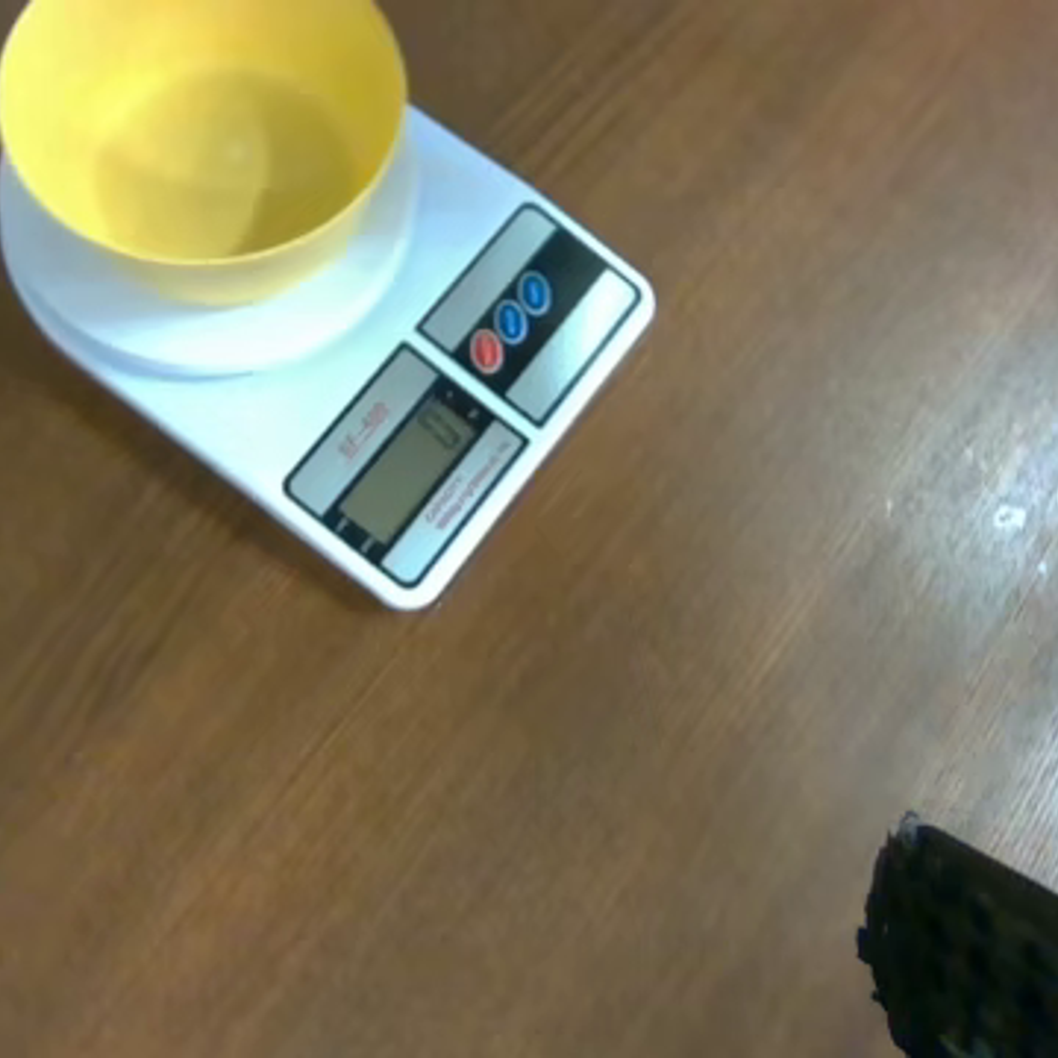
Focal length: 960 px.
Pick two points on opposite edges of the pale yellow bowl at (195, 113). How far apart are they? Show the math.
Real size ≈ 11.1 cm
Edge pixels: (7, 152), (392, 152)
Apparent size = 392 − 7 = 385 px
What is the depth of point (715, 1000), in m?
0.299
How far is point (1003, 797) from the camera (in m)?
0.322
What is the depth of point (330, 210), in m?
0.312
